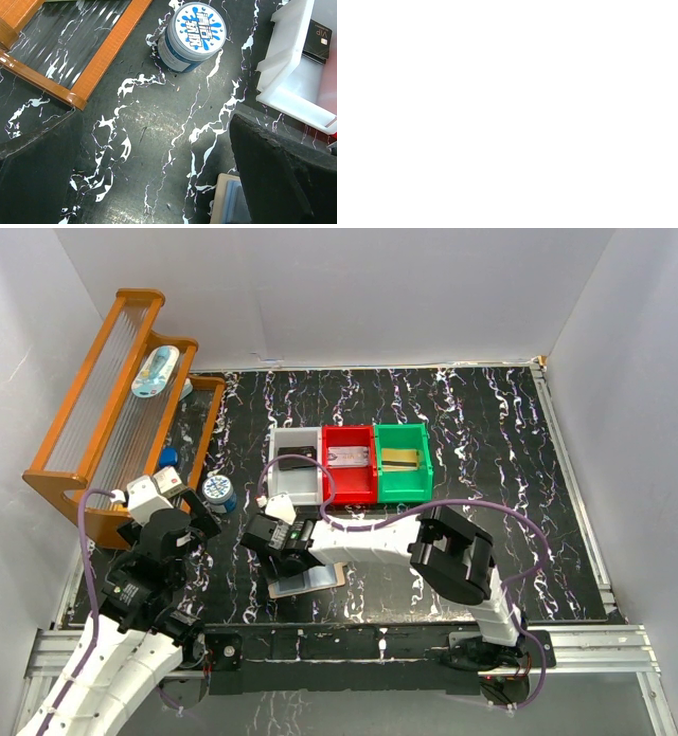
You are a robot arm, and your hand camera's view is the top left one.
From the fingertips, the distance to the holder at 226,201 comes to 8.6 inches.
Taken left-right from the claw, the round blue tin at 190,39 is located 1.5 inches right.
The distance from the camera to the round blue tin at 190,39 comes out to 10.5 inches.
